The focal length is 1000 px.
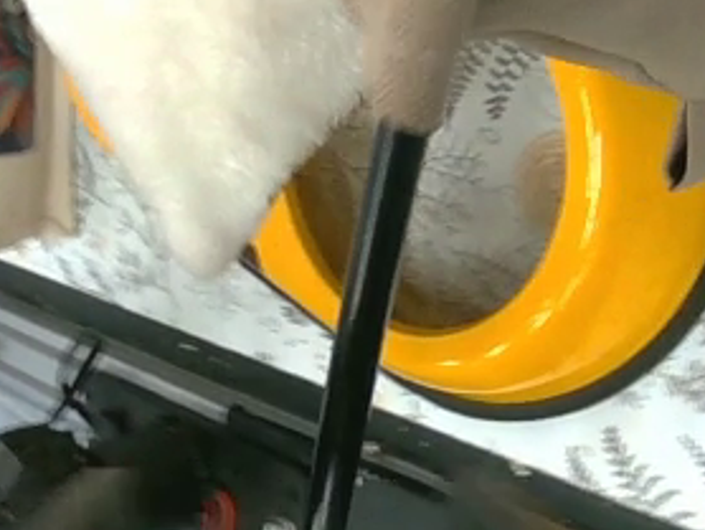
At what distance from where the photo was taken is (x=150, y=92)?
30.2 cm

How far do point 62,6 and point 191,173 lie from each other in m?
0.066

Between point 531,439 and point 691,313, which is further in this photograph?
point 531,439

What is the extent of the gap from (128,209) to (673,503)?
1.109 ft

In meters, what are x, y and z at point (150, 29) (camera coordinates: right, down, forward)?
(-0.059, -0.068, 0.292)

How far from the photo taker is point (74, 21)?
31.2cm

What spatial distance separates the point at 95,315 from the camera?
1.996 ft

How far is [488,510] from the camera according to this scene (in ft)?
0.408

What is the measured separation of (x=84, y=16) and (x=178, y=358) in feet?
0.913

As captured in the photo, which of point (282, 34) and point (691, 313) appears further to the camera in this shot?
point (691, 313)

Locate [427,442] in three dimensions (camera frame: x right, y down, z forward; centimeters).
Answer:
(3.3, 7.9, 44.0)

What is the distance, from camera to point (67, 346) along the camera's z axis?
633 millimetres

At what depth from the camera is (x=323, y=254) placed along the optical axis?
16.17 inches

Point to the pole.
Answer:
(343, 389)

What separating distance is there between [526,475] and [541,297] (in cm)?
10.4

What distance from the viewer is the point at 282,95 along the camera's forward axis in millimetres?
298

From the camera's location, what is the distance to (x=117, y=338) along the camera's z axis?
59.4 centimetres

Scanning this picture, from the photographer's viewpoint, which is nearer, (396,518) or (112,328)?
(396,518)
